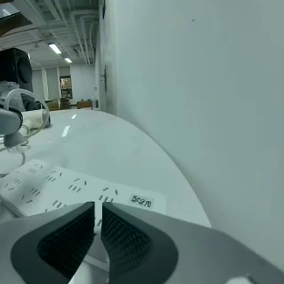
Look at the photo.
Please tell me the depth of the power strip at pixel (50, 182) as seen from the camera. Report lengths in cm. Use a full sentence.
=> The camera is separated from the power strip at pixel (50, 182) by 14 cm.
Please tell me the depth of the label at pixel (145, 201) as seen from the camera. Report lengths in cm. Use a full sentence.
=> The camera is separated from the label at pixel (145, 201) by 14 cm.
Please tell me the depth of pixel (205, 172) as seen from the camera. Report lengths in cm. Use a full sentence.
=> The camera is separated from pixel (205, 172) by 20 cm.
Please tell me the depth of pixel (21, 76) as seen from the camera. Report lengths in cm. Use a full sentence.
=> The camera is separated from pixel (21, 76) by 145 cm.
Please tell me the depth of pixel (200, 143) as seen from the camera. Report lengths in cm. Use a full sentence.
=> The camera is separated from pixel (200, 143) by 21 cm.
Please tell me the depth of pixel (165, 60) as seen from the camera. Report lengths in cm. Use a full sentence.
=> The camera is separated from pixel (165, 60) by 27 cm.
